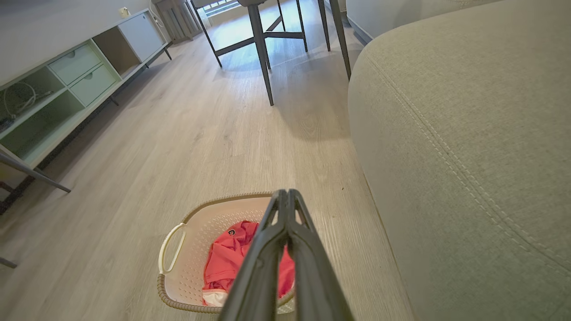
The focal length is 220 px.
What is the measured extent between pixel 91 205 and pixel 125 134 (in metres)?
0.593

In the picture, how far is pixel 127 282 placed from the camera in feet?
2.000

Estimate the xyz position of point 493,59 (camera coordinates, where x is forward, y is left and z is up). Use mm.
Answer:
(268, -264, 125)

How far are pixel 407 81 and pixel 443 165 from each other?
0.490 feet

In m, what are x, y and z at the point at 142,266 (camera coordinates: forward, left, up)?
(0.637, 0.421, -0.322)

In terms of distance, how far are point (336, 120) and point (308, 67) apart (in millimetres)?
589

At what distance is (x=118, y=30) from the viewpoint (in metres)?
1.797

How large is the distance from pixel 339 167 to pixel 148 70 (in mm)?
2709

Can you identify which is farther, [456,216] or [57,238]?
[57,238]

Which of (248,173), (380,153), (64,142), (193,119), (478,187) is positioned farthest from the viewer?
(64,142)

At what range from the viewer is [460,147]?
9.14 inches

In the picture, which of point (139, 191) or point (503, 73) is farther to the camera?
point (139, 191)

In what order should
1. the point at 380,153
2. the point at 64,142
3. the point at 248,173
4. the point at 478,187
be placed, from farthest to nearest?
the point at 64,142, the point at 248,173, the point at 380,153, the point at 478,187

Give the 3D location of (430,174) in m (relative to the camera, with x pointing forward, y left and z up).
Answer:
(0.253, -0.169, -0.019)

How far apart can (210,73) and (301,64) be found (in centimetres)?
82.3

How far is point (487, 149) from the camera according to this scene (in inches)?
8.38

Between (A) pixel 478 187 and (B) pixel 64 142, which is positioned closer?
(A) pixel 478 187

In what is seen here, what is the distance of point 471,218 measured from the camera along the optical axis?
20.5 centimetres

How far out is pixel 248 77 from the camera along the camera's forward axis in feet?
4.890

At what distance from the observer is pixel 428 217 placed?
9.96 inches

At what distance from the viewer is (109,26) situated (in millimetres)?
1763

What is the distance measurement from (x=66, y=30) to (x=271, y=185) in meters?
2.236

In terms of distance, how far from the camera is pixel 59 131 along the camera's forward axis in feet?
4.166
